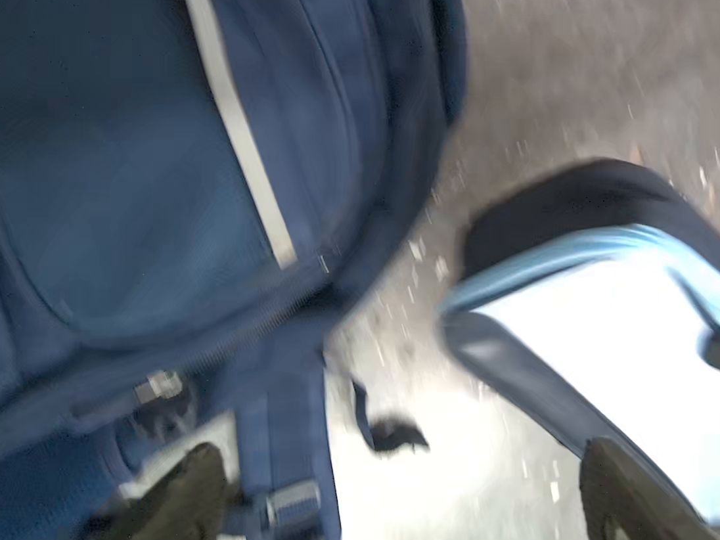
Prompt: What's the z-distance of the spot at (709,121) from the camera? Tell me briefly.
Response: The distance between the lens and the spot at (709,121) is 0.427 m.

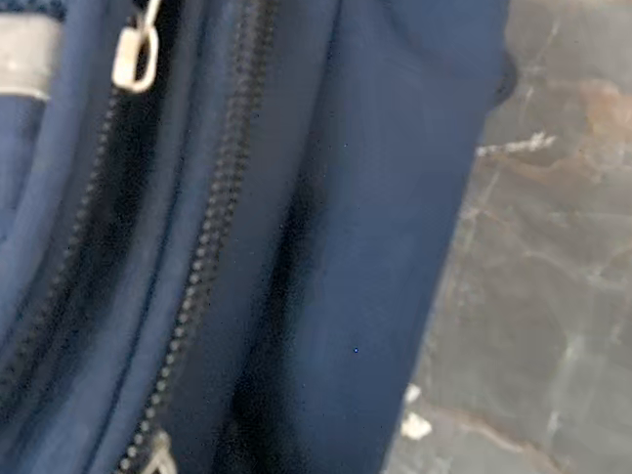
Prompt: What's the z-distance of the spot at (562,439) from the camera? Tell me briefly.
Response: The distance between the lens and the spot at (562,439) is 0.164 m.

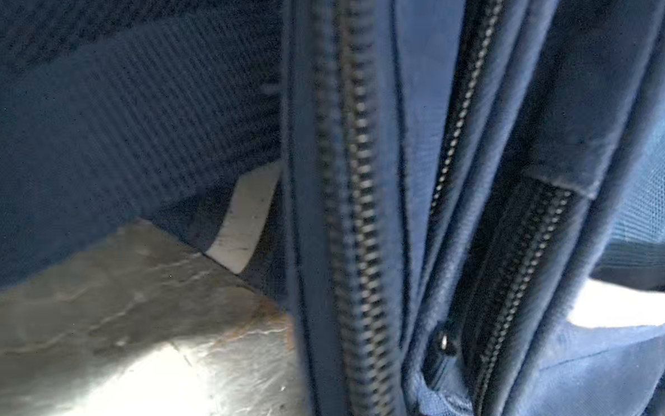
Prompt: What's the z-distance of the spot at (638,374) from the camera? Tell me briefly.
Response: The distance between the lens and the spot at (638,374) is 0.132 m.

